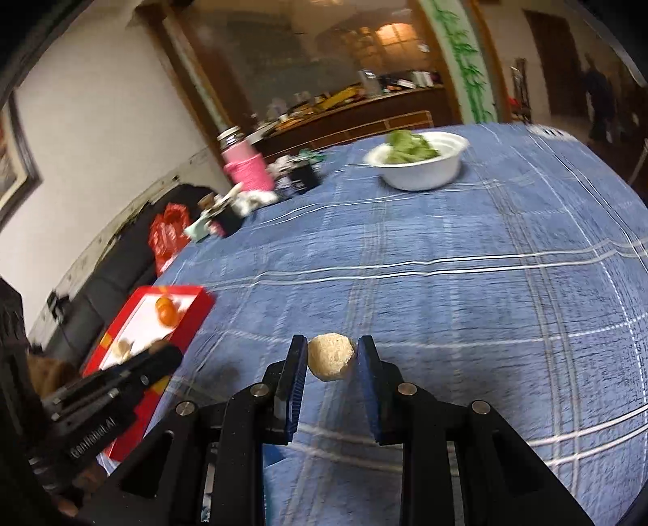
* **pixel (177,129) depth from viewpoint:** 1.178 m.
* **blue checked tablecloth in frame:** Yep.
